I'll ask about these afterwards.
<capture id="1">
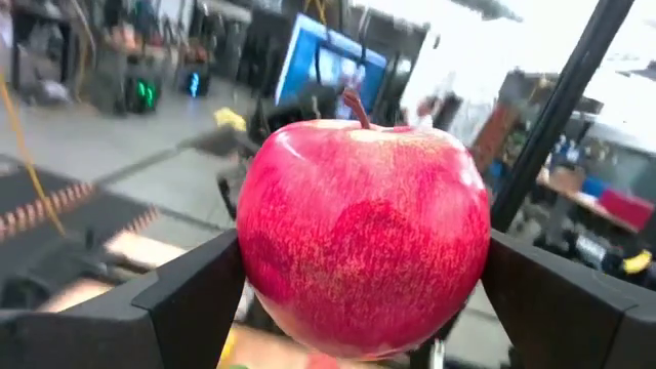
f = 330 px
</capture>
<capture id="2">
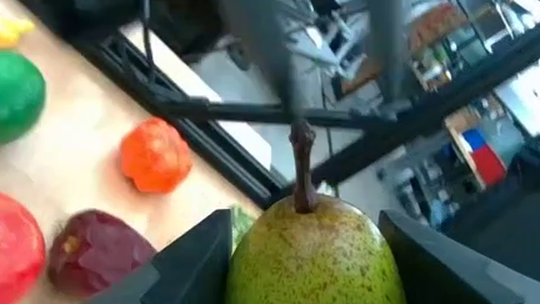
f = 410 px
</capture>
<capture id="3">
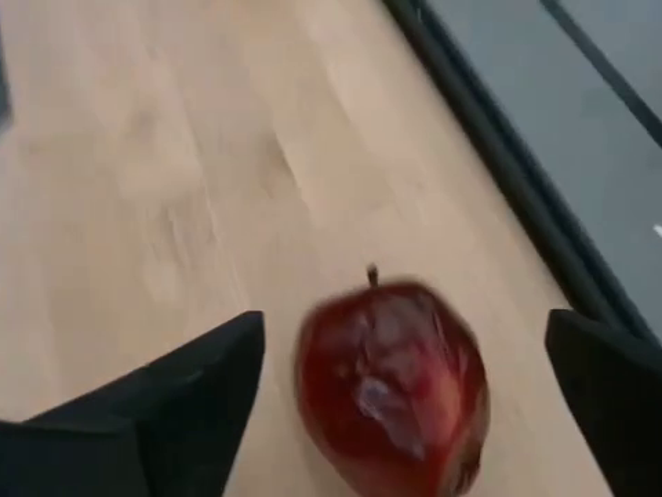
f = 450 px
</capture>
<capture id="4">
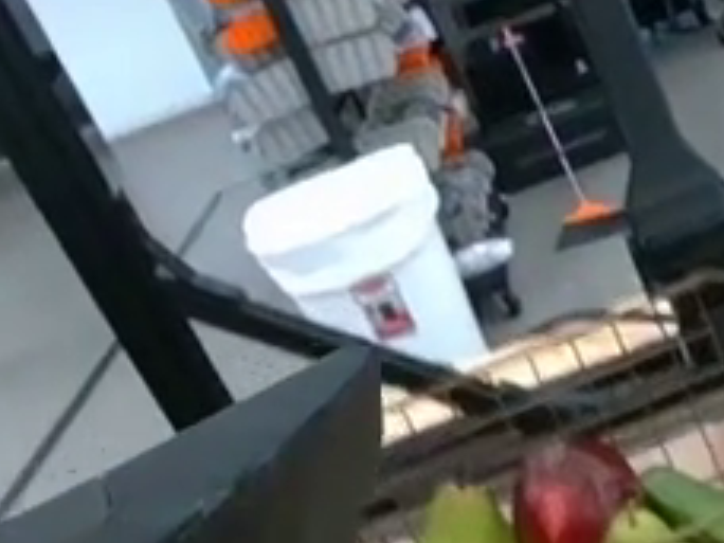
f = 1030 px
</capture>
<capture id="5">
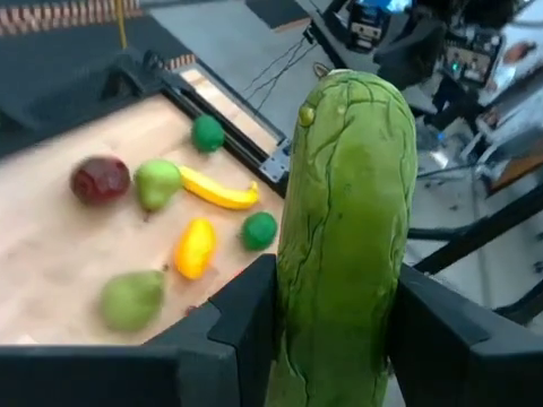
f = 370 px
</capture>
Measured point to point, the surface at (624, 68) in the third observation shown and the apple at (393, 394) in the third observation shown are 6 ft apart.
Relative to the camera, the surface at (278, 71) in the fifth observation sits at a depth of 11 ft.
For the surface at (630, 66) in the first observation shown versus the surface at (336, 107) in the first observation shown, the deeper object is the surface at (630, 66) in the first observation shown.
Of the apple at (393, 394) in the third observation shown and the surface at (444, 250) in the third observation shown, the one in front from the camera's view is the apple at (393, 394) in the third observation shown.
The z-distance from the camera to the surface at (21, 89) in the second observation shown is 1 ft.
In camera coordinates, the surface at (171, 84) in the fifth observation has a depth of 3 ft.
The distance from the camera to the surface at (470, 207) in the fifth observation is 13 ft.
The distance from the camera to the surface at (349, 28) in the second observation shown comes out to 12 ft.
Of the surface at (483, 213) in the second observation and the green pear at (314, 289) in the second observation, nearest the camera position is the green pear at (314, 289) in the second observation.
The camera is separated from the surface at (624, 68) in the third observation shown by 5 ft.
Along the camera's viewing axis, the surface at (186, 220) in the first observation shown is 8 ft out.
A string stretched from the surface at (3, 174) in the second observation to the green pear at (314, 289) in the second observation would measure 1 ft.
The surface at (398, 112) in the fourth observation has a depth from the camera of 10 ft.
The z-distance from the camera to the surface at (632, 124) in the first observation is 13 ft.
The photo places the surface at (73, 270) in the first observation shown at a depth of 2 ft.
